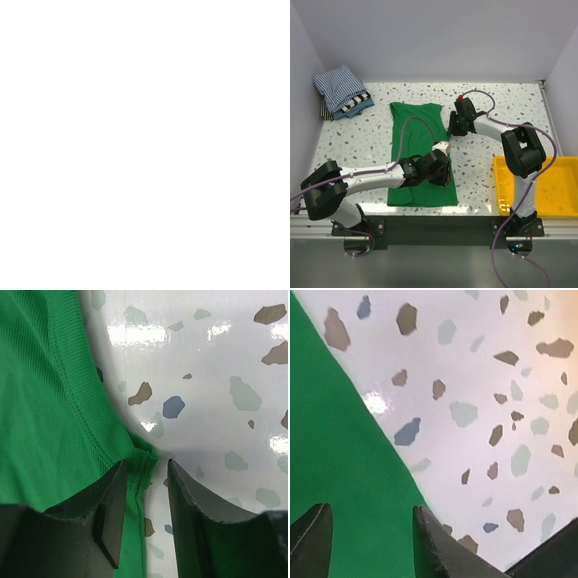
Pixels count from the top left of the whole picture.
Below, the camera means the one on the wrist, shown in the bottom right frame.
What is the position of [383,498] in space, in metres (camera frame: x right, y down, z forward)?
(-0.028, 0.036, 0.218)

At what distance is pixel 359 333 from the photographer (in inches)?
7.83

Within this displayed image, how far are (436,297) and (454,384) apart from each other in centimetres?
4.9

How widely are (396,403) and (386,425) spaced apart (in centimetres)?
1.3

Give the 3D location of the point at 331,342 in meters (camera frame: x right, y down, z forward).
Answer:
(-0.051, -0.045, 0.192)

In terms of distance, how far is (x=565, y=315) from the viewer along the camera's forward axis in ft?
0.864

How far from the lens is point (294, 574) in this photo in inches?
3.27

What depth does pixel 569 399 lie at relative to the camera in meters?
0.277

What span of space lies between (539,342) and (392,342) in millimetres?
100

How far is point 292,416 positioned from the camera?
0.186 m

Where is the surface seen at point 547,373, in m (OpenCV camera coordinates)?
(0.072, -0.038, 0.264)

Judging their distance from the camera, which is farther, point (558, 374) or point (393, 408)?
point (558, 374)

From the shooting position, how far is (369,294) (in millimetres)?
198

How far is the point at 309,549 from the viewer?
0.326 feet

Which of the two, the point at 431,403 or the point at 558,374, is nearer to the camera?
the point at 431,403

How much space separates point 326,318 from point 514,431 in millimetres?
135

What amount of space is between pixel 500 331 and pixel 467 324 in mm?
24

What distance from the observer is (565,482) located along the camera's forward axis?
0.288 meters

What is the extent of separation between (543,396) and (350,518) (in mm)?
146

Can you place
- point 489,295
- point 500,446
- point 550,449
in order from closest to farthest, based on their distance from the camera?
point 489,295 < point 500,446 < point 550,449

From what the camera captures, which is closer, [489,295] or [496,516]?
[489,295]

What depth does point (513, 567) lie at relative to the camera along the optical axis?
0.908 ft

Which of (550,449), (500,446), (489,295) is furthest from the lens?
(550,449)
